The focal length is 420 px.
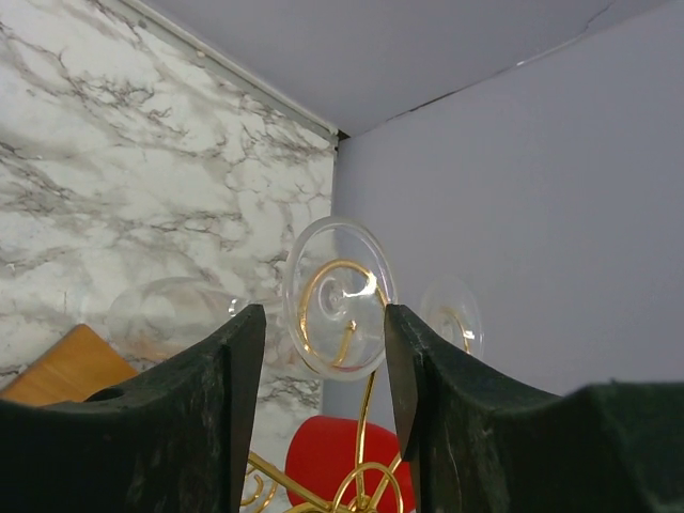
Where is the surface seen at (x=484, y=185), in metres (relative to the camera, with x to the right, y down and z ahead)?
(0.195, -0.101, 0.582)

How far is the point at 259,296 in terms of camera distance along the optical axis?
22.28 inches

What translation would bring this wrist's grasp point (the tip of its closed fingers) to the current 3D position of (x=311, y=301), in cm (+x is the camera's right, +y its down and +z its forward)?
(-0.6, -0.1, 2.3)

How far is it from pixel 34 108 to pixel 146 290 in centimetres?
20.3

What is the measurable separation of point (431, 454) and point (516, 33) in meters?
0.593

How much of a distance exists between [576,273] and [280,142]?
0.439 m

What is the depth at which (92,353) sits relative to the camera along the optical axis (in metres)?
0.387

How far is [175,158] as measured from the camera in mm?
500

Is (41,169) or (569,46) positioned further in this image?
(569,46)

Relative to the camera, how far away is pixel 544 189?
20.64 inches

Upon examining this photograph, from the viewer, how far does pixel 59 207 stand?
1.314 feet

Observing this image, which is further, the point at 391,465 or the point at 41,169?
the point at 41,169

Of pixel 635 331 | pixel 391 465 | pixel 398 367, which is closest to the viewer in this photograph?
pixel 398 367

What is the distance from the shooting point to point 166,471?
2.48 inches

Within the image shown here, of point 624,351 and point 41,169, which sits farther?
point 624,351

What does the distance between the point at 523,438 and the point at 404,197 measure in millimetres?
642

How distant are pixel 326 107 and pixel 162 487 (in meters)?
0.699

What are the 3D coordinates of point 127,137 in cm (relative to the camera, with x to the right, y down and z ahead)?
(-23.9, -13.4, 46.0)

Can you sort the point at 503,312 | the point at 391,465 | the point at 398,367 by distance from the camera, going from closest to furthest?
the point at 398,367, the point at 391,465, the point at 503,312

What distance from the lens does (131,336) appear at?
1.426ft

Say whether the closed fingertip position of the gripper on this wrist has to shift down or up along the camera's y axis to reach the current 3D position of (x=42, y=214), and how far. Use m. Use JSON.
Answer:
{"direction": "up", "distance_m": 0.060}

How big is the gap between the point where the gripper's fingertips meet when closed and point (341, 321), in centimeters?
3.8

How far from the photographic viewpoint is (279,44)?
56.9 cm

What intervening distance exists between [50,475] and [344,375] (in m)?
0.138

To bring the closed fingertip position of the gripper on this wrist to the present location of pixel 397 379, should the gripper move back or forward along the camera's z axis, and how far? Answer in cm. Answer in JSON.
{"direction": "back", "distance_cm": 3.0}

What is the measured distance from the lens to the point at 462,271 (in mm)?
577

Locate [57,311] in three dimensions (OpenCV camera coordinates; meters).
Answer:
(-0.267, 0.049, 0.387)
